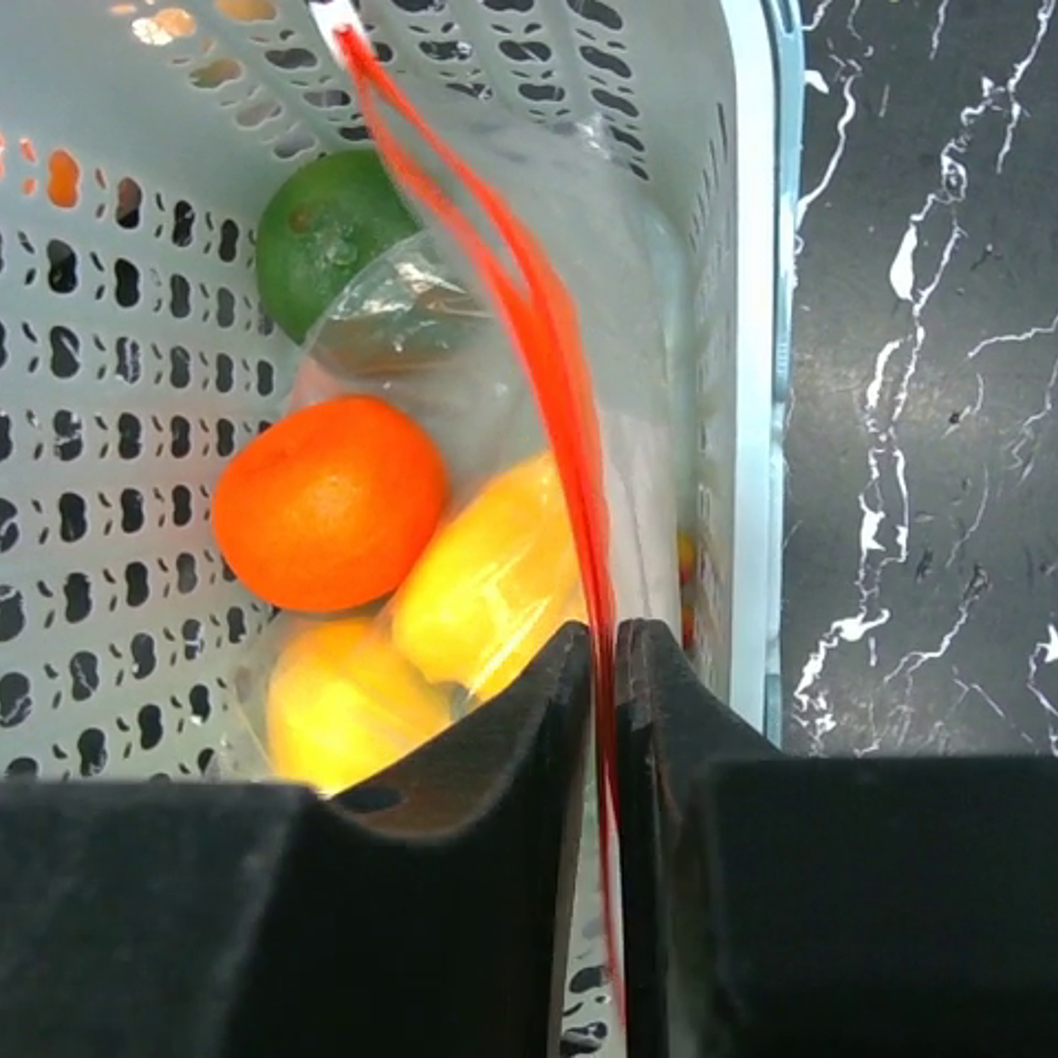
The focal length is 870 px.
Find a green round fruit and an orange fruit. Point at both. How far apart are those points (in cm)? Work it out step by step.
Green round fruit: at (336, 214), depth ≈ 28.3 cm
Orange fruit: at (327, 508), depth ≈ 27.0 cm
Offset across the image ≈ 9.7 cm
Depth offset = 28.3 − 27.0 = 1.3 cm
Distance = √(offset across the image² + depth offset²) = √(9.7² + 1.3²) = 9.8 cm
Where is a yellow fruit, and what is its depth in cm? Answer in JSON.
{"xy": [351, 706], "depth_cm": 28.3}
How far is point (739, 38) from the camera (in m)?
0.16
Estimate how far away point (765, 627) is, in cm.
17.4
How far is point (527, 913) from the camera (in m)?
0.08
